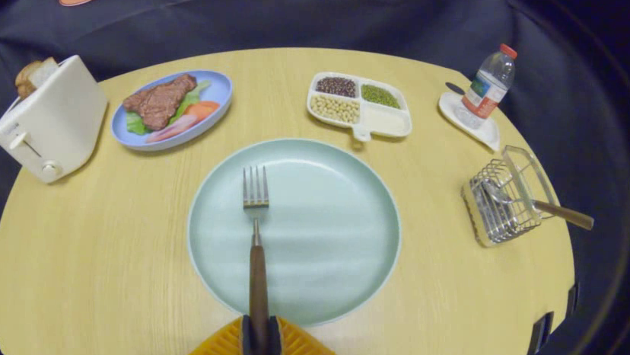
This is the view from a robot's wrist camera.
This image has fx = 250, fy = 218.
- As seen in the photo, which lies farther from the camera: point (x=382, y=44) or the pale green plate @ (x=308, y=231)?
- Point (x=382, y=44)
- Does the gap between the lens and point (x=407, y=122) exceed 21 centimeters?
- Yes
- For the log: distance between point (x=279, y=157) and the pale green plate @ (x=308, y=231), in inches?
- Approx. 4.1 inches
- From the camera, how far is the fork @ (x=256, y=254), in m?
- Approx. 0.182 meters
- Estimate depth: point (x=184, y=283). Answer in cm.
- Approx. 19.0 centimeters
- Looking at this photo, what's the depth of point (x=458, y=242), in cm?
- Approx. 25.5 centimeters
